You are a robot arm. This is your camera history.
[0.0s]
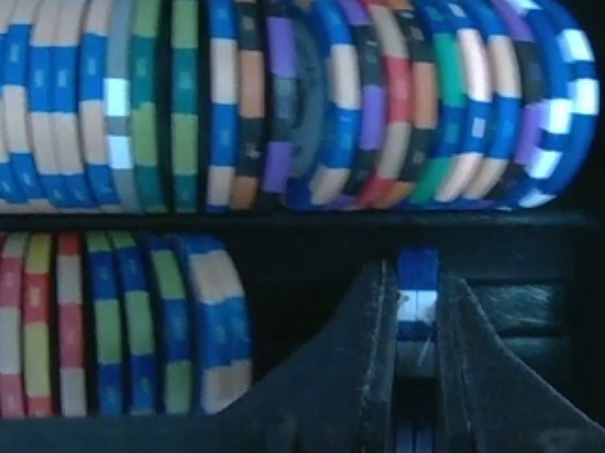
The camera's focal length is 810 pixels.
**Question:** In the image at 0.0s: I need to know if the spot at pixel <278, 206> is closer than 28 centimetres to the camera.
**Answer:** Yes

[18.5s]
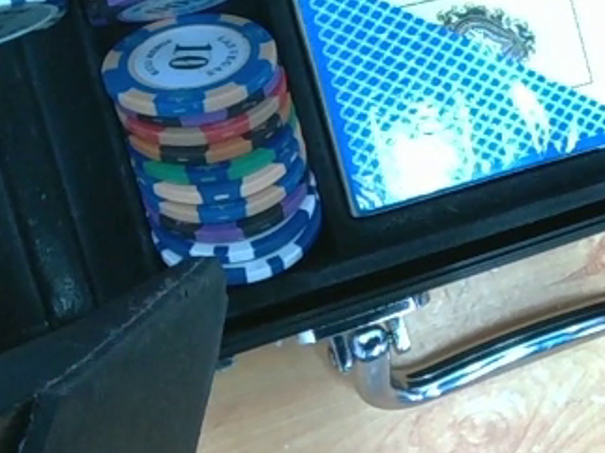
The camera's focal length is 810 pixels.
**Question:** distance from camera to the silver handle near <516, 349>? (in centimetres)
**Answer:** Approximately 23 centimetres

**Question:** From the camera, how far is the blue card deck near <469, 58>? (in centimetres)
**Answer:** Approximately 20 centimetres

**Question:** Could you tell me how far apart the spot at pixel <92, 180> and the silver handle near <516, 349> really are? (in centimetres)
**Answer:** Approximately 12 centimetres

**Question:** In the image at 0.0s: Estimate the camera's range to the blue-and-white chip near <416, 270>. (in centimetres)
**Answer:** Approximately 14 centimetres

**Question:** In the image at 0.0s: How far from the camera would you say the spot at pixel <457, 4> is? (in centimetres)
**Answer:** Approximately 13 centimetres

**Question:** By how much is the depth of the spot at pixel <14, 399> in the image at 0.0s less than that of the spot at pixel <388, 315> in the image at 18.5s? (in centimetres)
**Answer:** 6 centimetres

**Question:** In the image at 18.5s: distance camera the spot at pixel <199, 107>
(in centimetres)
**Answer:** Approximately 18 centimetres

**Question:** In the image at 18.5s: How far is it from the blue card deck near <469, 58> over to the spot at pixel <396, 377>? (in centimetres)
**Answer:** Approximately 9 centimetres

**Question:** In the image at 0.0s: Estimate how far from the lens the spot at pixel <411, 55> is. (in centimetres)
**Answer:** Approximately 13 centimetres

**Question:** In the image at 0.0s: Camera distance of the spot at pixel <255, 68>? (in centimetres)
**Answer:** Approximately 13 centimetres

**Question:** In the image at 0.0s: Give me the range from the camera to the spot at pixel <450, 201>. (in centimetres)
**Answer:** Approximately 14 centimetres

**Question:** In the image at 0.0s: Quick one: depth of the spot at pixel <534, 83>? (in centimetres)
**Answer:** Approximately 13 centimetres

